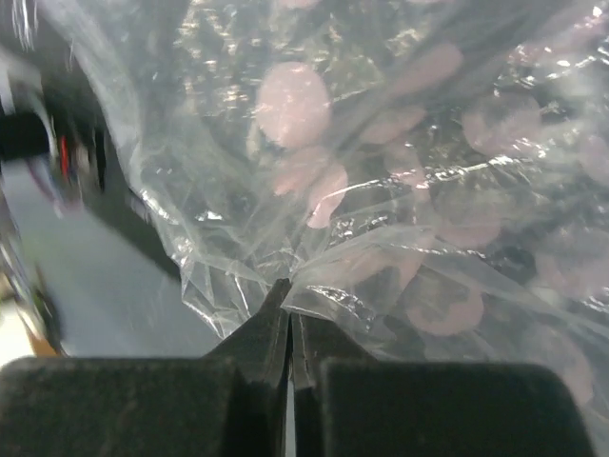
How much farther from the camera is the spot at (154, 187) than the spot at (476, 350)? Tell me briefly.
About 13.2 cm further away.
Check which of the spot at (563, 132) and the spot at (224, 67) is farther from the camera. Tell me briefly.
The spot at (224, 67) sits farther back.
the camera and the spot at (120, 162) more than 50 cm apart? Reply YES or NO.
NO
Is the spot at (128, 134) or the spot at (86, 279) the nearer one? Tell me briefly.
The spot at (128, 134) is closest.
Give me the direct distance from the spot at (563, 132) to the spot at (120, 162). Tell me briefly.
Somewhere around 34.2 cm.
Estimate how far the spot at (476, 350) lies from the spot at (86, 279) in the physical scene. Tell me briefly.
Around 52.9 cm, point to point.
